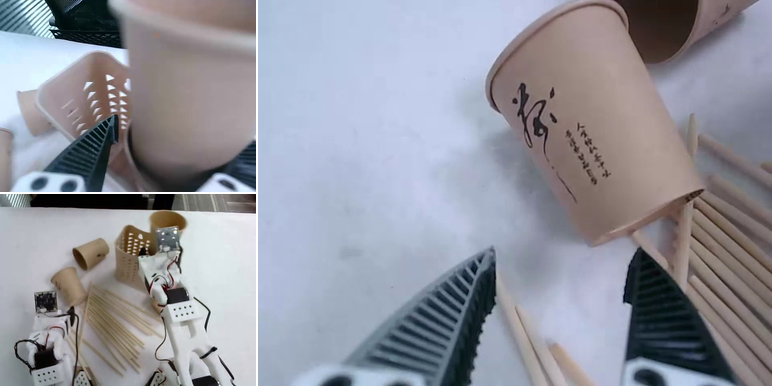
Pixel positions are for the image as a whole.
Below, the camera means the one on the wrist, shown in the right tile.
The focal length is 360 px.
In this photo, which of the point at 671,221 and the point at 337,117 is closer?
the point at 671,221

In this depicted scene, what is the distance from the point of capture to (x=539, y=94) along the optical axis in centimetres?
13.3

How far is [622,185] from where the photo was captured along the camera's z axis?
0.122m

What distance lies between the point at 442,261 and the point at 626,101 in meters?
0.103

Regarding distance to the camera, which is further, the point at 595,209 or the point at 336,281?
the point at 336,281

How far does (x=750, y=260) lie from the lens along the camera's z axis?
0.489 feet

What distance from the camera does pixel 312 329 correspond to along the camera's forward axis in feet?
0.526

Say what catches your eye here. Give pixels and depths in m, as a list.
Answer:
- fallen cup (595, 129): 0.126 m

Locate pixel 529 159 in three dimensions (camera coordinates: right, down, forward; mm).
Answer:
(11, -14, 182)

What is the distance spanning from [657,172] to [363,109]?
16.1cm

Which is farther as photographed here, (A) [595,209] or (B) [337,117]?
(B) [337,117]

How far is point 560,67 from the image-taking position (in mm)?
129

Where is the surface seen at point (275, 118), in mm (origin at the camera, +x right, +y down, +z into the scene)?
(-133, -40, 210)

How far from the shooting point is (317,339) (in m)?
0.159

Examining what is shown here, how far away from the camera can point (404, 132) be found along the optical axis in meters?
0.197

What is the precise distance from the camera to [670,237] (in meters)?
0.159

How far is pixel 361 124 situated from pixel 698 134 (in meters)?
0.176

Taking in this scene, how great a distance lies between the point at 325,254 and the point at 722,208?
18.1 cm
